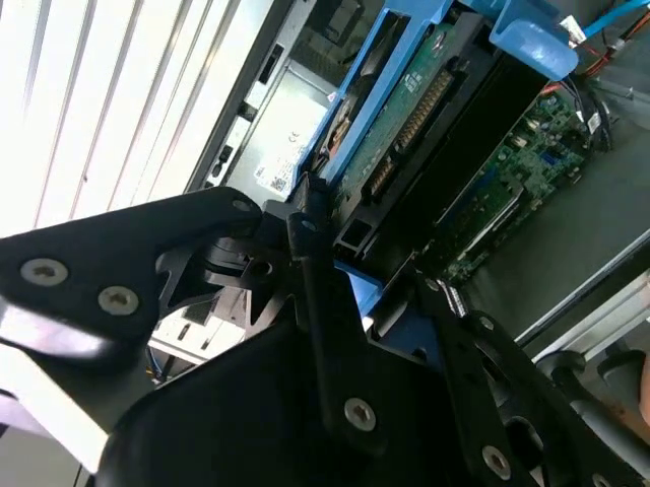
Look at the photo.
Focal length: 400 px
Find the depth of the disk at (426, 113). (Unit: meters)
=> 0.108 m.
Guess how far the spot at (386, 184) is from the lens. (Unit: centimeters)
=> 11.7 cm.
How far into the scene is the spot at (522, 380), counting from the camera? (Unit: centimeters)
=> 10.0 cm.
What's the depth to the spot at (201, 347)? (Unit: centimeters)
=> 64.6 cm.
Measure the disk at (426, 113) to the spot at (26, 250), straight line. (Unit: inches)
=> 3.7 in.
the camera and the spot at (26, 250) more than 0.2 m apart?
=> No.
